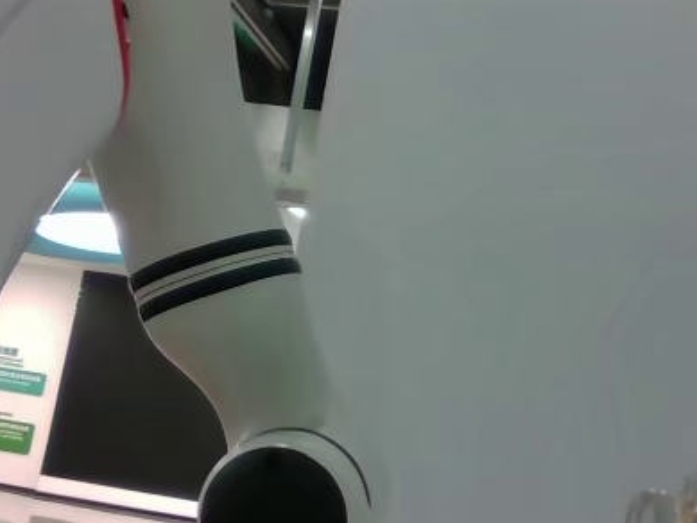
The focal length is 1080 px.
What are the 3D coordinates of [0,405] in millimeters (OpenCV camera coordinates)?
(-1748, 737, 5697)

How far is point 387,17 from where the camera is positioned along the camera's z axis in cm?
78.8

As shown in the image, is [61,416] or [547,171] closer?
[547,171]

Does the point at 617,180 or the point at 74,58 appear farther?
the point at 617,180

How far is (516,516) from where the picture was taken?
726 mm

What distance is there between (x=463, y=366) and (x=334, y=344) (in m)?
0.09

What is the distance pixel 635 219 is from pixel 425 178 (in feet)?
0.49

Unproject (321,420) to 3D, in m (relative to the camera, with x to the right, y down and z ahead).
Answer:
(-0.011, 0.062, 0.425)

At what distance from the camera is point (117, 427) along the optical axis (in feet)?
16.39

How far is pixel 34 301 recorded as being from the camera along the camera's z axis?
5722mm

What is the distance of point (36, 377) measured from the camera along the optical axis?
5.60 metres

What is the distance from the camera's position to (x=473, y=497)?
0.73 meters

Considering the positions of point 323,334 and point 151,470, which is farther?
point 151,470

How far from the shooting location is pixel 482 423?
0.74 metres

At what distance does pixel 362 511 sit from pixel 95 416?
4861mm

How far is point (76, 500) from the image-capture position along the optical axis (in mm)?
5213

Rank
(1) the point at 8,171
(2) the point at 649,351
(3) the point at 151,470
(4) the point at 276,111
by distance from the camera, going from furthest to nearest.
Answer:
(3) the point at 151,470, (4) the point at 276,111, (2) the point at 649,351, (1) the point at 8,171

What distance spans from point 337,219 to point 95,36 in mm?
426

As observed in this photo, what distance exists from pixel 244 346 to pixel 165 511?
4622 millimetres

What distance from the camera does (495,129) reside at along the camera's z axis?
764 mm

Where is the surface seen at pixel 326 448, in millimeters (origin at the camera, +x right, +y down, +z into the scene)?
(-8, 68, 393)

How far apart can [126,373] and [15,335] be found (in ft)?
3.32

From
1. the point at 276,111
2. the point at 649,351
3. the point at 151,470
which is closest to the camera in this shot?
the point at 649,351
